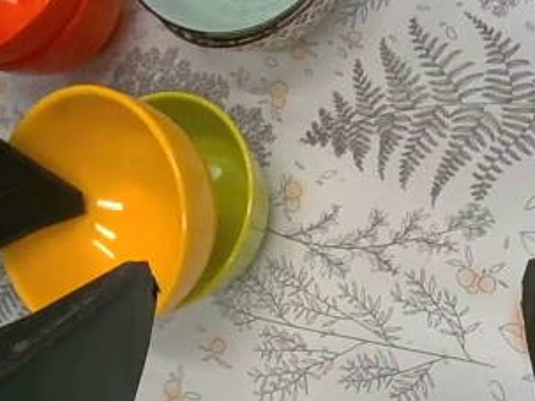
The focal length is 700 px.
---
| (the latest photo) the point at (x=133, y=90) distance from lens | 44.1 cm |
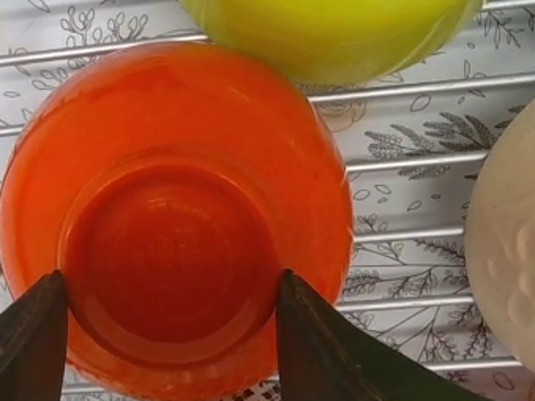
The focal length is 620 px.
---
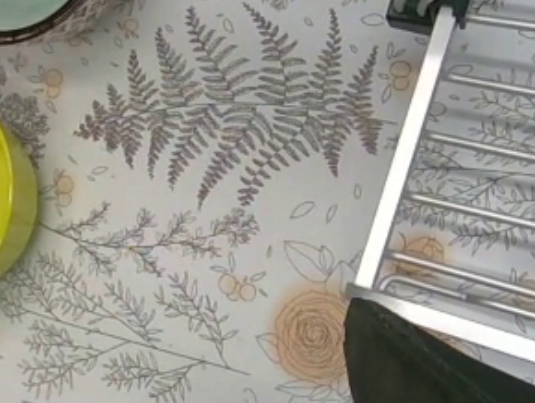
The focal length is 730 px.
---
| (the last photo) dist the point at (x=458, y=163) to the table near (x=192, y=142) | 12.3 cm |
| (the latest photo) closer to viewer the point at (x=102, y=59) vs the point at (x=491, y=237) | the point at (x=491, y=237) |
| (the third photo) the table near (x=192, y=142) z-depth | 35.9 cm |
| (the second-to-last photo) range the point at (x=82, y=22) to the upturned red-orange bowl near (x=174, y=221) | 13.5 cm |
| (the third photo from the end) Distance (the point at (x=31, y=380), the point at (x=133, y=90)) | 36.0 cm |
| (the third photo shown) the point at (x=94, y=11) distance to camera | 34.7 cm |
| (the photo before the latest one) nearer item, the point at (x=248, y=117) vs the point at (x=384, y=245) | the point at (x=248, y=117) |
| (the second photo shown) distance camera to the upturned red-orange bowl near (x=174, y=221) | 14.2 cm |
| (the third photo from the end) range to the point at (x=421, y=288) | 33.6 cm |
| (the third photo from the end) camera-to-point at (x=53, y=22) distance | 38.3 cm |
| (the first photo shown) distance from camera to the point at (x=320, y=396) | 35.1 cm |
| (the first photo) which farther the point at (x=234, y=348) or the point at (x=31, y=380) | the point at (x=234, y=348) |
